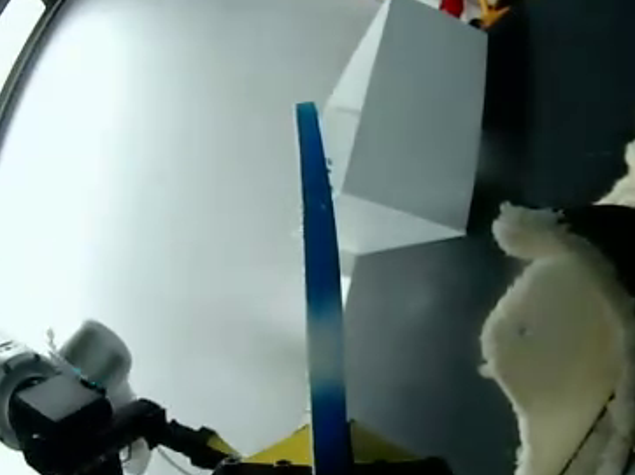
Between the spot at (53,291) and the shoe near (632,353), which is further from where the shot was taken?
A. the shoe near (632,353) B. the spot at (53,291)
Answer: B. the spot at (53,291)
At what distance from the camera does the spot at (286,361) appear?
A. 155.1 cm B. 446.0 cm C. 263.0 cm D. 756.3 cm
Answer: A. 155.1 cm
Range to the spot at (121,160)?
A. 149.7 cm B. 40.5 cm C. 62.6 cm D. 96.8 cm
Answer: A. 149.7 cm
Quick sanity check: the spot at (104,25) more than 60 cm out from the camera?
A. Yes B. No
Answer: A. Yes
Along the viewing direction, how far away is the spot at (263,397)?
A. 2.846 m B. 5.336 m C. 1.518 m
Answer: C. 1.518 m
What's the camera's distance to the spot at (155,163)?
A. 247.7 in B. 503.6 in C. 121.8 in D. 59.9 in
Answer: D. 59.9 in
